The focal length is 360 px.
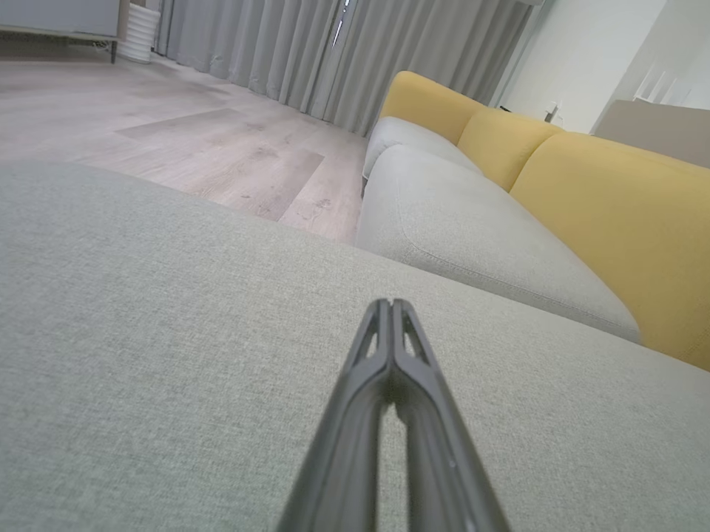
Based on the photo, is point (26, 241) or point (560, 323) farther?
point (560, 323)

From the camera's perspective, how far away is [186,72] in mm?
3079

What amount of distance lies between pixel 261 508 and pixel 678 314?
84.5cm

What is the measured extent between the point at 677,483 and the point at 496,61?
372.7 centimetres

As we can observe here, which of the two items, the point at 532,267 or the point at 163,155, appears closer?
the point at 532,267

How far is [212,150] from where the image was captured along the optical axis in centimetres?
167.7

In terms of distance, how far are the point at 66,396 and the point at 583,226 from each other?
1.190 metres

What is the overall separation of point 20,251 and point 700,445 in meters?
0.545

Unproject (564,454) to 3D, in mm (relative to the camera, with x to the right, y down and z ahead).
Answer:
(139, 125, 220)

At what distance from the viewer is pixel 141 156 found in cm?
136.0

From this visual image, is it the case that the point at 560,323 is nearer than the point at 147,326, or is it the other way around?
the point at 147,326

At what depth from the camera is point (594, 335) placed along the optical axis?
0.435 metres

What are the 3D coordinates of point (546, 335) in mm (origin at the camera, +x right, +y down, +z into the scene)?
(207, 75, 369)

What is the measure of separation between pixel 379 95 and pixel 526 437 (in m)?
3.585

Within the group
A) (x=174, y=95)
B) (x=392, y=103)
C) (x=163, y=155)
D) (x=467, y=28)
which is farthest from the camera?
(x=467, y=28)

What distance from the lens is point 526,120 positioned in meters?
1.750

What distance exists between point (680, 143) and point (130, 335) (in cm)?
162.5

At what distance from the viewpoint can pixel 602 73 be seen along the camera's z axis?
5.590ft

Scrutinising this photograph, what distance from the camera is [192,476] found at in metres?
0.150

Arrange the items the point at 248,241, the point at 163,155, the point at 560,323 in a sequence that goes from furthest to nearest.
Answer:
1. the point at 163,155
2. the point at 560,323
3. the point at 248,241

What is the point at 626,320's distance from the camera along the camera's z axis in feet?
2.175

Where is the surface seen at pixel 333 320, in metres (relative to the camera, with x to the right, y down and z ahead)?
(-0.015, 0.040, 0.267)

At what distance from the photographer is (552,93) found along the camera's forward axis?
216.9 cm
